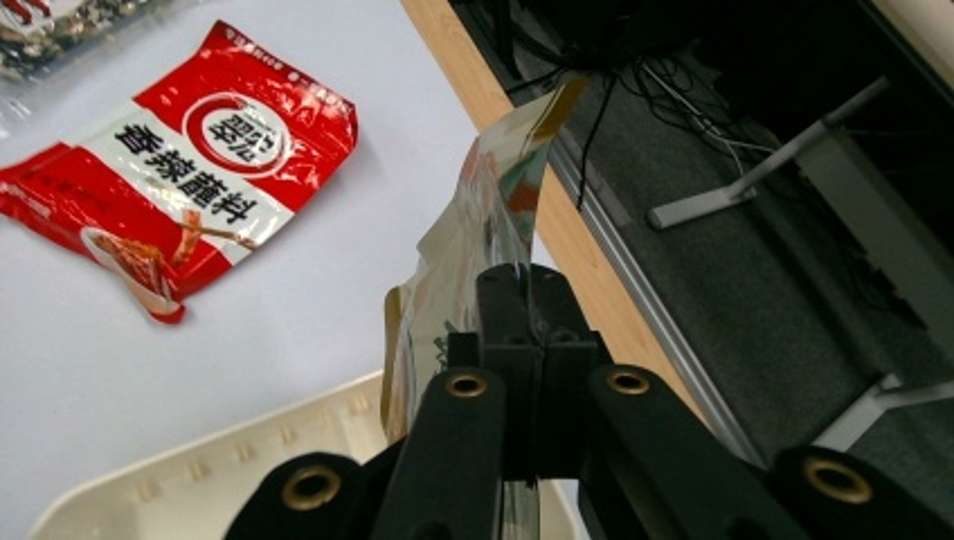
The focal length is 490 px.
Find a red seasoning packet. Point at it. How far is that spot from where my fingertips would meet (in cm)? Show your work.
Where the fingertips would meet: at (514, 298), depth ≈ 11.2 cm
Red seasoning packet: at (169, 190), depth ≈ 34.5 cm
Ahead = object depth − fingertip depth = 34.5 − 11.2 = 23.3 cm
Right of the fingertips ≈ -22.6 cm
Down from the fingertips ≈ -6.3 cm
Straight-line distance = √(ahead² + right² + down²) = √(23.3² + (-22.6)² + (-6.3)²) = 33.1 cm
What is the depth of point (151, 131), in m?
0.36
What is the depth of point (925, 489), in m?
1.39
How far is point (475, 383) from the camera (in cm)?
7.2
